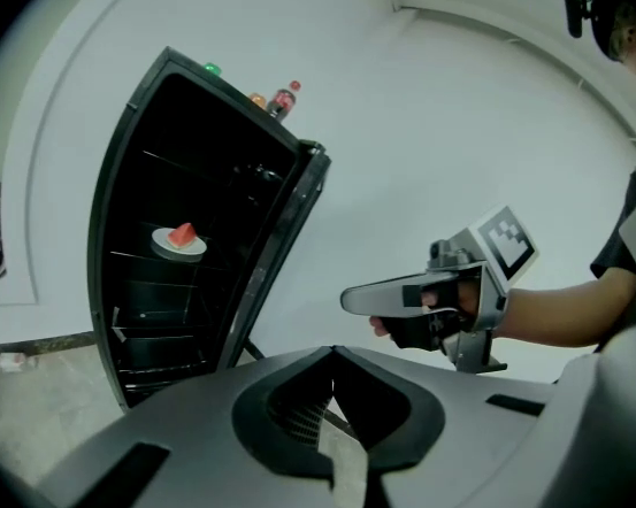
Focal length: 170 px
<question>Which lies at the greater depth: pixel column 277, row 229 or pixel column 413, row 314?</question>
<answer>pixel column 277, row 229</answer>
<question>3 inches: is pixel column 485, row 254 farther than that from the camera?</question>
<answer>yep</answer>
<question>Pixel column 489, row 325 is how far from the camera?</question>
<answer>about 3.8 inches</answer>
<question>Of the two, pixel column 280, row 184 and pixel column 380, row 290, which one is farther back?</question>
<answer>pixel column 280, row 184</answer>
<question>How far is pixel column 413, row 314 located from pixel column 280, row 184?</question>
<answer>about 16.4 inches</answer>
